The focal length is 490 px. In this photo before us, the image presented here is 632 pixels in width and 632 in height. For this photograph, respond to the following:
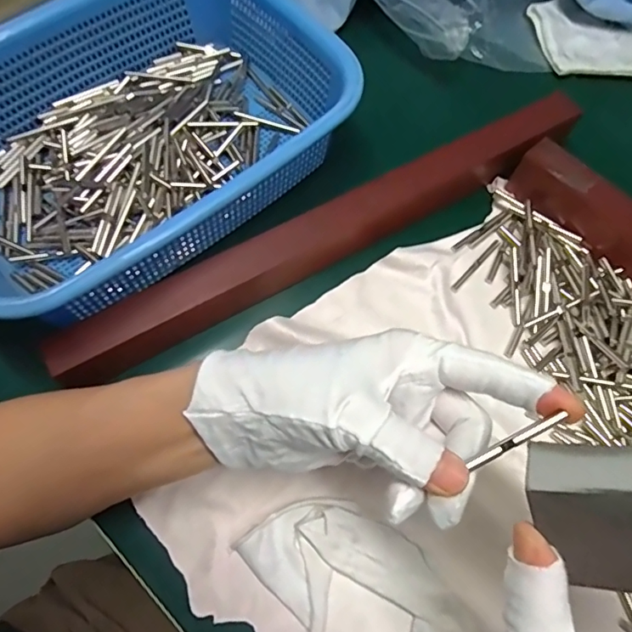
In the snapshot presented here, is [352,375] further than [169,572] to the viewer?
No

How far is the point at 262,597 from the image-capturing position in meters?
0.267

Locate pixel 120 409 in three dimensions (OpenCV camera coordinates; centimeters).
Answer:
(-9.5, 4.5, 23.8)

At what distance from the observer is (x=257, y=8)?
0.384 m

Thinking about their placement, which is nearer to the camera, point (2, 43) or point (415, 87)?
point (2, 43)

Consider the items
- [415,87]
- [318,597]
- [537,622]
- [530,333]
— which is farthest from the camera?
[415,87]

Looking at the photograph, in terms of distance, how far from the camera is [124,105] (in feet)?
1.225

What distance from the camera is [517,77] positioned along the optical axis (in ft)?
1.402

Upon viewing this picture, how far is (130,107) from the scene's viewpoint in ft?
1.226

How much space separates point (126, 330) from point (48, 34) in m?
0.225

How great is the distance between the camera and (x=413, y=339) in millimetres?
215

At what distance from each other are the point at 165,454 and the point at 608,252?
316 mm

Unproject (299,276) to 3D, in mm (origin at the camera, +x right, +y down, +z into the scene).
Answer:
(-12, -27, 340)

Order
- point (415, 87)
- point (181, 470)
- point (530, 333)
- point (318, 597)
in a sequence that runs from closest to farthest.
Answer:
point (181, 470) < point (318, 597) < point (530, 333) < point (415, 87)

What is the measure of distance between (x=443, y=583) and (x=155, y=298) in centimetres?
22.9

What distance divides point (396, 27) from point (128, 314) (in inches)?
12.94

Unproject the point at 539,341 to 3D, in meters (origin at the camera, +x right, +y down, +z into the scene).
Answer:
(0.151, 0.017, 0.330)

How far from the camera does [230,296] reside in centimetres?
30.7

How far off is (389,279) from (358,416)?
176 millimetres

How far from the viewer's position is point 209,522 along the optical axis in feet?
0.921

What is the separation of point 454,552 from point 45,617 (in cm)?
32.5

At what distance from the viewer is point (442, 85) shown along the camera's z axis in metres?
0.442
